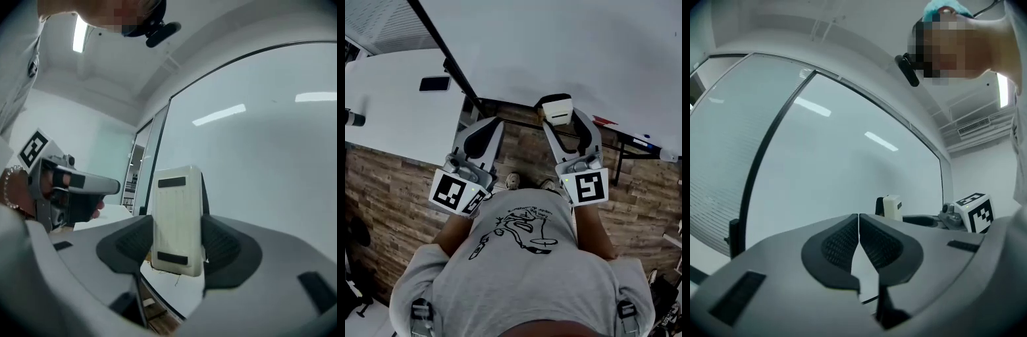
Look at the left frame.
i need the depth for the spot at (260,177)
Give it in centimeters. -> 13 cm.
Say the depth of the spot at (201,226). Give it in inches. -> 3 in.
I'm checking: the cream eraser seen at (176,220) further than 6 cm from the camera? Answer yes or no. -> Yes.
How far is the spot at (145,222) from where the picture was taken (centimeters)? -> 8 cm.
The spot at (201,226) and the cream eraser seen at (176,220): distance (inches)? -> 1 in.
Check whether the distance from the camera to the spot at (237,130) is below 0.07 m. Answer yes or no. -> No.
